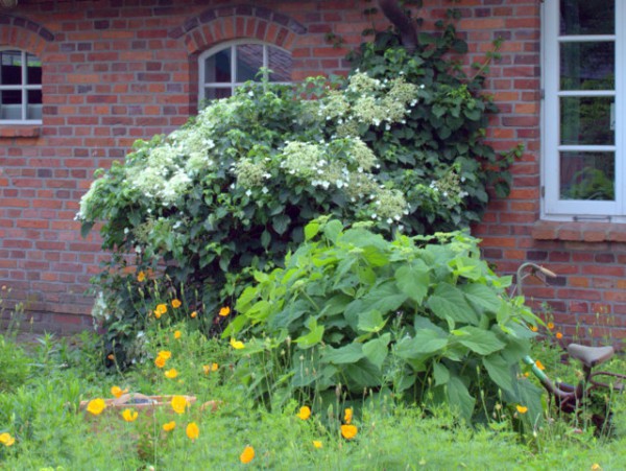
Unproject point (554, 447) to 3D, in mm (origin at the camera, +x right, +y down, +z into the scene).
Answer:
(967, 848, 4395)

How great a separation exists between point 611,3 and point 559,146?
1.04 metres

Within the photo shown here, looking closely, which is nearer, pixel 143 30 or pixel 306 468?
pixel 306 468

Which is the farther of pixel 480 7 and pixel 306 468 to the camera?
pixel 480 7

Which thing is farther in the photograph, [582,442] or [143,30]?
[143,30]

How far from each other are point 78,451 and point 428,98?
4152 millimetres

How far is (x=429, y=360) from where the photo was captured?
4754mm

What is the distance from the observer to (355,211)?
6812 mm

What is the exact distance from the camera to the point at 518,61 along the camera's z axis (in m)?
7.65

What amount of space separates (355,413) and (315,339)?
36 centimetres

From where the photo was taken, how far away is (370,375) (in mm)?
4719

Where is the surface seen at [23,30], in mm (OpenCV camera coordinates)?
(-2482, -1753, 9406)

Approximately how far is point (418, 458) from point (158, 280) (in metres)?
3.57

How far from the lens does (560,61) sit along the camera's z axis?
7723 mm

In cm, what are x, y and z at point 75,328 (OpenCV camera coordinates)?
(-199, 78, 918)

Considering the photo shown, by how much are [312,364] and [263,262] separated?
212 cm

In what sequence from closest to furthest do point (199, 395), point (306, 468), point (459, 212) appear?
point (306, 468), point (199, 395), point (459, 212)

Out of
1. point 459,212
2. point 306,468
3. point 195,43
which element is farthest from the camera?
point 195,43

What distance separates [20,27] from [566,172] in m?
4.80

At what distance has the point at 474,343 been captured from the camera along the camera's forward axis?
467cm

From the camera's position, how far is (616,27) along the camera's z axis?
7.54 m

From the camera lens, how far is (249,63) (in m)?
8.80

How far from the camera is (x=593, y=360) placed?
500cm
